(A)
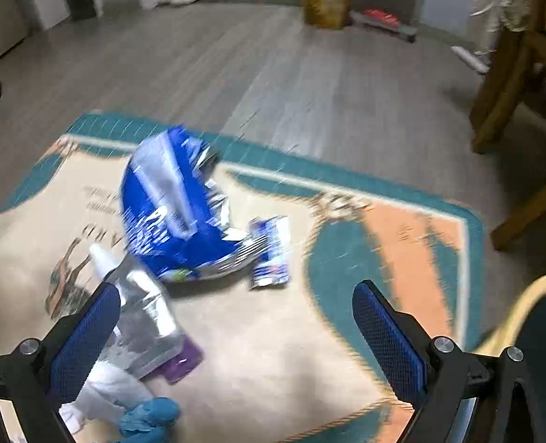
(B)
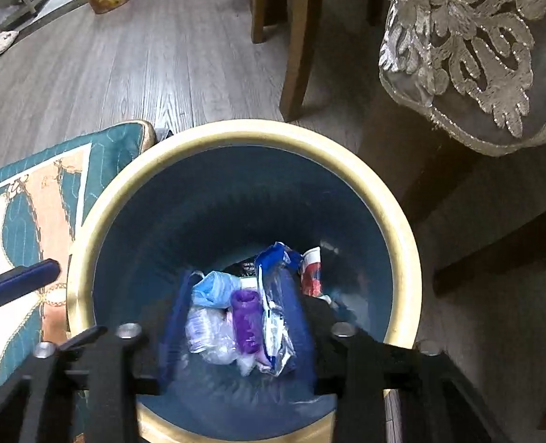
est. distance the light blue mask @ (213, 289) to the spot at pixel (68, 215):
190 millimetres
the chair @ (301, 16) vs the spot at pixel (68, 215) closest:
the spot at pixel (68, 215)
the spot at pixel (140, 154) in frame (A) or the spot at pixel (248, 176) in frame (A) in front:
the spot at pixel (140, 154) in frame (A)
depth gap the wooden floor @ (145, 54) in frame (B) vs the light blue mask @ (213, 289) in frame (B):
342 millimetres
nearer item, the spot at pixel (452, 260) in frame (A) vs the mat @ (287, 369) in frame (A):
the mat @ (287, 369) in frame (A)
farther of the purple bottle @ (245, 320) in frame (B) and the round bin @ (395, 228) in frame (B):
the purple bottle
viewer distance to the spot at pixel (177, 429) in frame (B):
150 millimetres
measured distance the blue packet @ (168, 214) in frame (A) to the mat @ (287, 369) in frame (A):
139 millimetres
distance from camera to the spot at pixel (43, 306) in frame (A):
186 millimetres
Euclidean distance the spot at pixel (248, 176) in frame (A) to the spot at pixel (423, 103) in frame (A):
759 millimetres
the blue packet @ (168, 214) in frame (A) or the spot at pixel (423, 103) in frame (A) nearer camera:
the blue packet @ (168, 214) in frame (A)
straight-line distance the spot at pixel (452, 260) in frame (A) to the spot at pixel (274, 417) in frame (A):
190 millimetres
